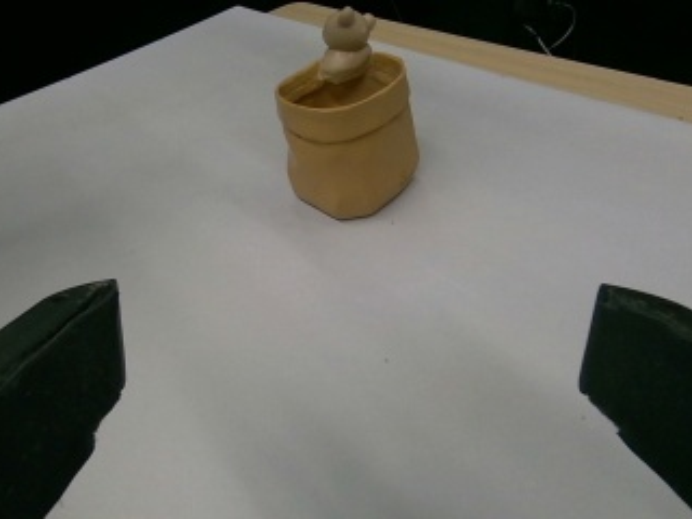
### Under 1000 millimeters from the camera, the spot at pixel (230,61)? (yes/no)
Yes.

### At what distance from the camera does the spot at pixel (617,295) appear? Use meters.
0.077 meters.

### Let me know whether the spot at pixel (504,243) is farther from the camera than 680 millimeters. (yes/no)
No.

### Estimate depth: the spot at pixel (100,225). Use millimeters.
320 millimeters.

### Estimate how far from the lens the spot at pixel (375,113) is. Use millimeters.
252 millimeters.

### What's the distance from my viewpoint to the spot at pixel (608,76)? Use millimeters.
431 millimeters.

